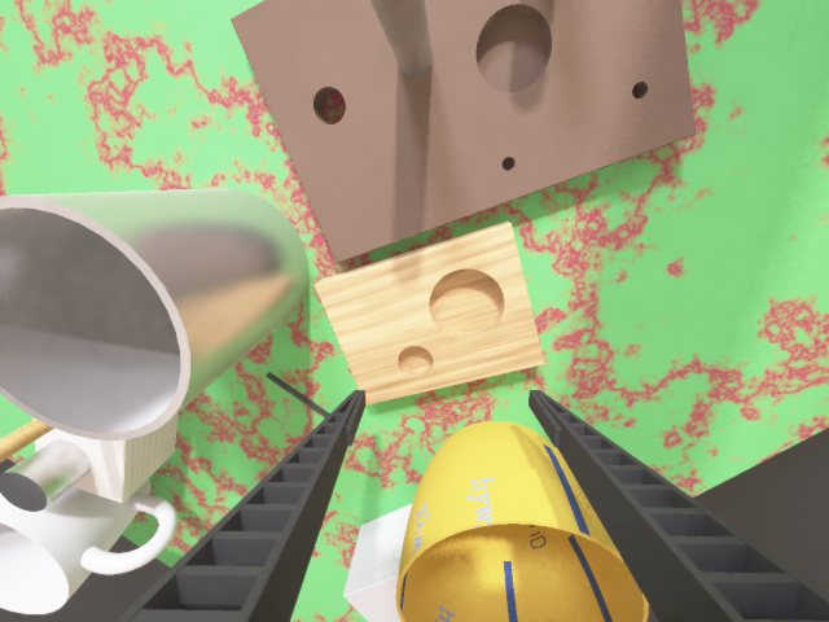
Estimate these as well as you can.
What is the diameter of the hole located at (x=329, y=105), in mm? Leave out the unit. 14
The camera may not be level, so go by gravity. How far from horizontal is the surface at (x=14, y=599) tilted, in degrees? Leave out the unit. 88
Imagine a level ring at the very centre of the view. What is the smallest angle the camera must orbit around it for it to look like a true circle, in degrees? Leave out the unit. 21
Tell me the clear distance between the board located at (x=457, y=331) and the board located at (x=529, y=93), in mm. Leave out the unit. 7
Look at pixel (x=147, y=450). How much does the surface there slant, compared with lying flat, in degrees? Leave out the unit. 90
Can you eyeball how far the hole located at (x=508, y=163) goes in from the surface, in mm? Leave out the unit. 6
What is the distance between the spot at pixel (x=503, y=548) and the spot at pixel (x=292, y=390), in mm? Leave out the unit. 162
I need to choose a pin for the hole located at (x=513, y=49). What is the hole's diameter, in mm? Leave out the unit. 29
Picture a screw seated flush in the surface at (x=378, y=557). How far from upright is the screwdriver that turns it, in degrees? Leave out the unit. 90
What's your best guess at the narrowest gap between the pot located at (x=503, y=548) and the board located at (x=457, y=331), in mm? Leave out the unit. 29
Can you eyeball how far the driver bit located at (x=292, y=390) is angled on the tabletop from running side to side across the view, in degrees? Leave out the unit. 38
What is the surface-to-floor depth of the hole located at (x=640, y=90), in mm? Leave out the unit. 8
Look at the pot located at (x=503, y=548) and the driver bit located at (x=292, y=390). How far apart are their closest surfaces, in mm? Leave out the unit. 49
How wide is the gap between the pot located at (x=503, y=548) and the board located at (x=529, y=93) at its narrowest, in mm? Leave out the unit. 108
